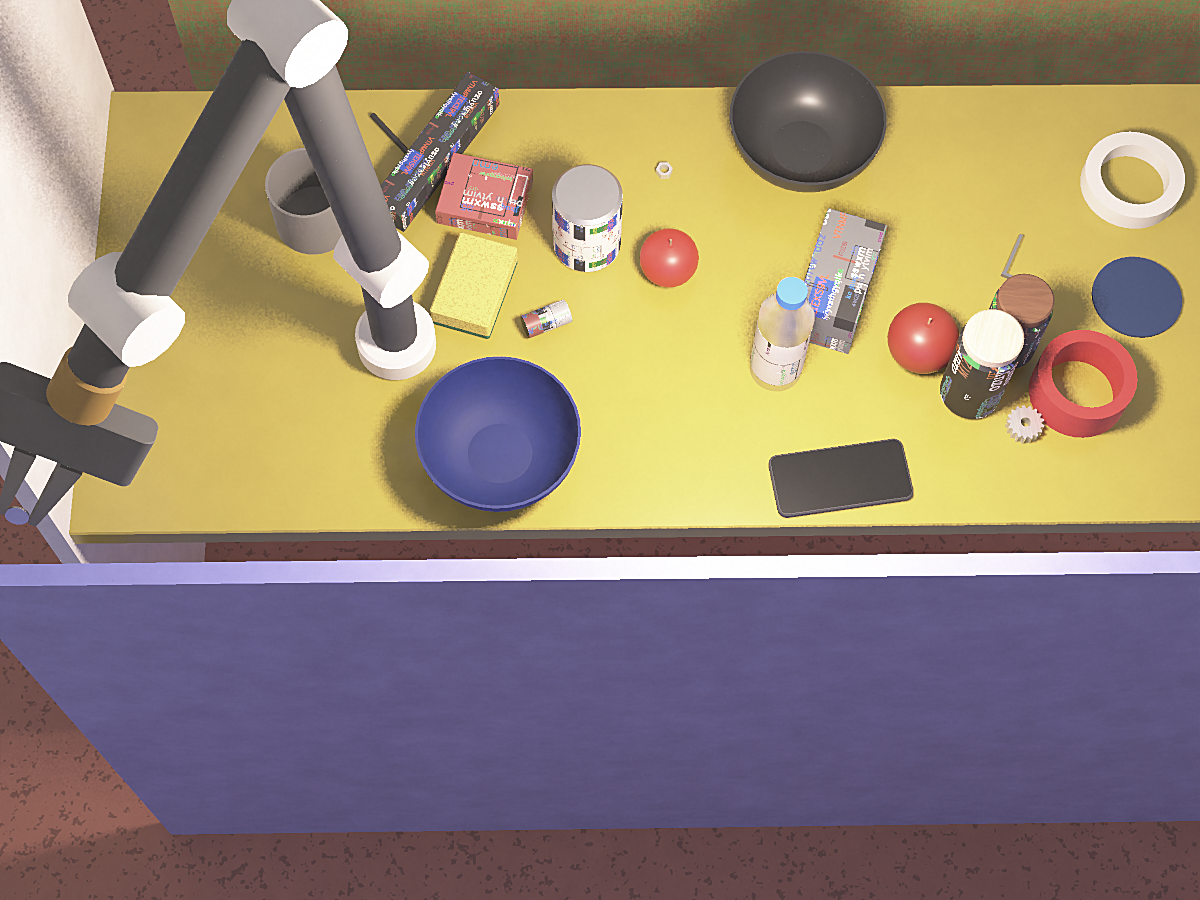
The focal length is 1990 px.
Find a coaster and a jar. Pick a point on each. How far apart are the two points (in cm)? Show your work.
Coaster: pixel (1136, 297), depth ≈ 214.9 cm
Jar: pixel (982, 364), depth ≈ 197.8 cm
Gap across the image ≈ 21.5 cm
Depth gap = 214.9 − 197.8 = 17.1 cm
Total distance = √(gap across the image² + depth gap²) = √(21.5² + 17.1²) = 27.5 cm
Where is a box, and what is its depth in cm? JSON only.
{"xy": [438, 148], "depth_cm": 217.8}
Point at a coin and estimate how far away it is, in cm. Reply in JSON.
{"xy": [17, 515], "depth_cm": 176.4}
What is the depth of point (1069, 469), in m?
2.073
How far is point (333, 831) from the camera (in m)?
2.634
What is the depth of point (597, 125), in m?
2.232
